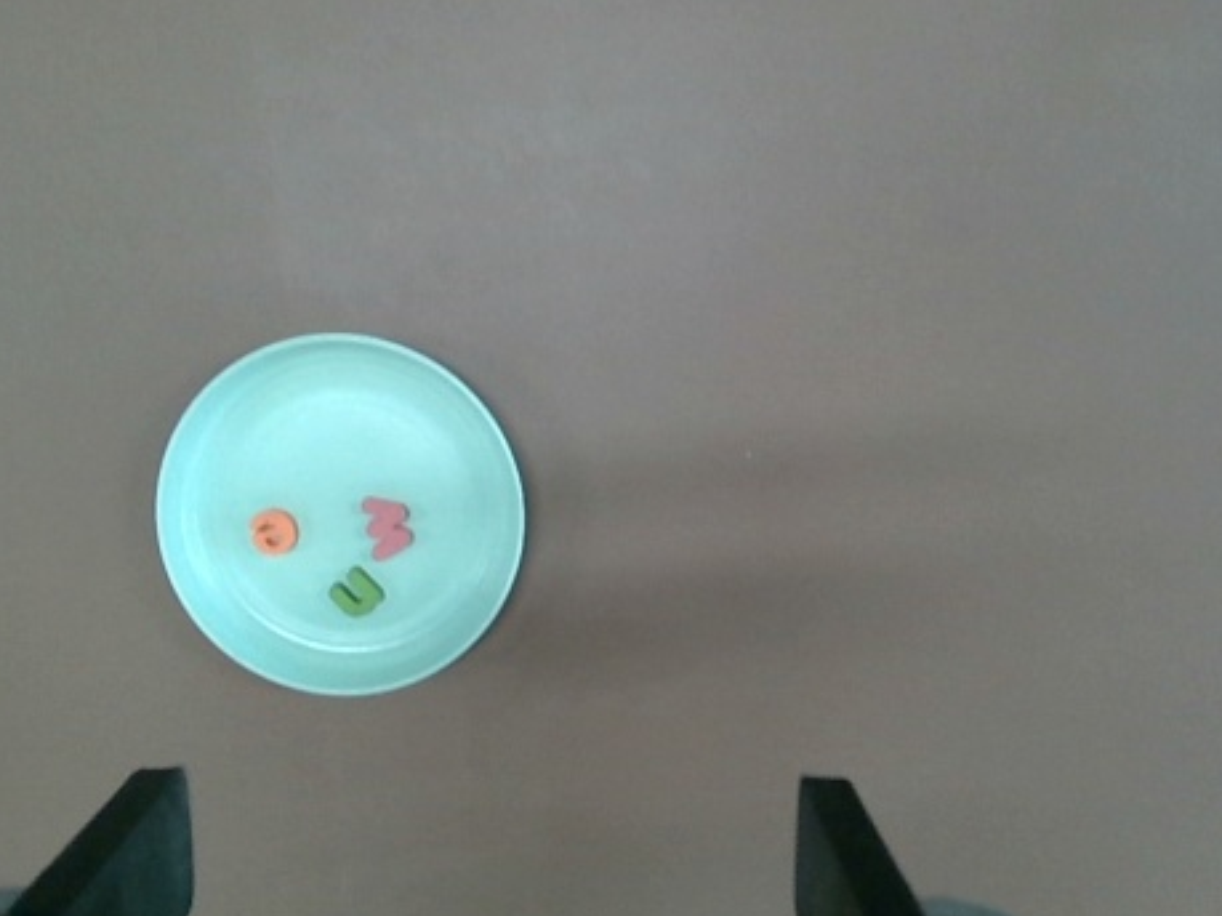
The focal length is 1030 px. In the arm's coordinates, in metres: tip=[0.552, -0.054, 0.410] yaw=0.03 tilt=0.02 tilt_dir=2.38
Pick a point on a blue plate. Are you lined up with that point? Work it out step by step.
Blue plate: pixel (336, 485)
Where the gripper would land: (554, 454)
Error right in the image: about -0.122 m
Error up in the image: about -0.015 m
Image right, in the arm's axes = (cos(yaw), sin(yaw)) = (cos(0.03), sin(0.03)) = (1.000, 0.030)
Image up, in the arm's axes = (-sin(yaw), cos(yaw)) = (-0.030, 1.000)
Move = error right * image right + error up * image up = -0.122 * (1.000, 0.030) + (-0.015) * (-0.030, 1.000) = (-0.122, -0.019) m
Goal = tip + move = (0.552, -0.054) + (-0.122, -0.019) = (0.430, -0.073) m
Distance to move = sqrt((-0.122)^2 + (-0.019)^2) = 0.123 m
Lined up (within 0.02 m)? 0.123 >= 0.02, so no
